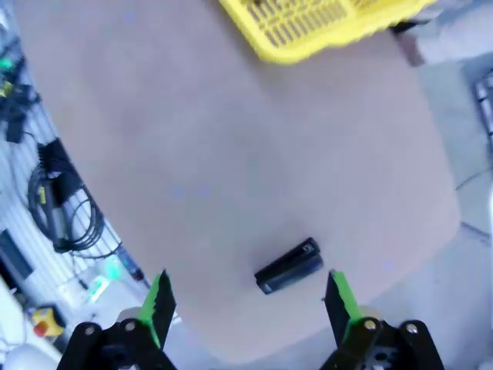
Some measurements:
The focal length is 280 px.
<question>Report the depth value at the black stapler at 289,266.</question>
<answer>0.429 m</answer>
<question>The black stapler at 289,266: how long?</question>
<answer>0.112 m</answer>
